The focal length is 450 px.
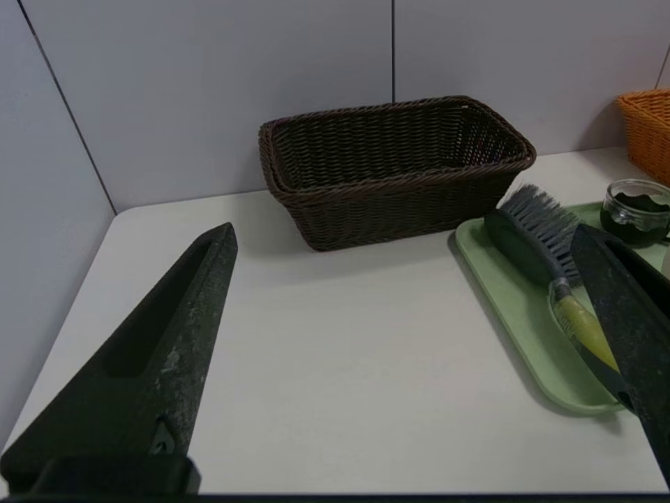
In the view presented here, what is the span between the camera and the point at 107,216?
24.78 inches

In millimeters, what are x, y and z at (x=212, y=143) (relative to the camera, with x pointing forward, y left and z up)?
(611, 162, 144)

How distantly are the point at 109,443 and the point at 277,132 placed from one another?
0.548 m

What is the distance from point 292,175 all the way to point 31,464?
55.1 centimetres

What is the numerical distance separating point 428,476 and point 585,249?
0.856 ft

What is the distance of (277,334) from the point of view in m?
0.438

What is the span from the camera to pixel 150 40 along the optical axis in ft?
1.723

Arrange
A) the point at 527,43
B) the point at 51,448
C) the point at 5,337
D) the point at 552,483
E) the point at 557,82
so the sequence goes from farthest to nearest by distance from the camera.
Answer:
1. the point at 557,82
2. the point at 527,43
3. the point at 5,337
4. the point at 552,483
5. the point at 51,448

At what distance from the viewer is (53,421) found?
0.225ft

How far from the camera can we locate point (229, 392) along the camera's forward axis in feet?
1.282

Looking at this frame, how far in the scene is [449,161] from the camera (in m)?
0.643

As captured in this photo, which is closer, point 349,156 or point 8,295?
point 8,295

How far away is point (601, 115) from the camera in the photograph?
2.145 ft

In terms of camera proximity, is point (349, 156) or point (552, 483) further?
point (349, 156)

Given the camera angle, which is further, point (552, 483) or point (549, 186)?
point (549, 186)

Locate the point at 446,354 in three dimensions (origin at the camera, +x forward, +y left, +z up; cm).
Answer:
(39.8, -10.0, -9.2)

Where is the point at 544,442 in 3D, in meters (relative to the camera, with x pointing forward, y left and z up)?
(0.326, -0.157, -0.143)

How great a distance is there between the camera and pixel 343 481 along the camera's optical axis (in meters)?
0.321

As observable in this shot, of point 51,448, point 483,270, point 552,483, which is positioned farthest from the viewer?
point 483,270

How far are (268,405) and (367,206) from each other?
21.9 cm

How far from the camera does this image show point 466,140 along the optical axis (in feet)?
1.999

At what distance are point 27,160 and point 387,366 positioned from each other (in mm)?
406

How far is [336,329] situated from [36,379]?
28.6cm
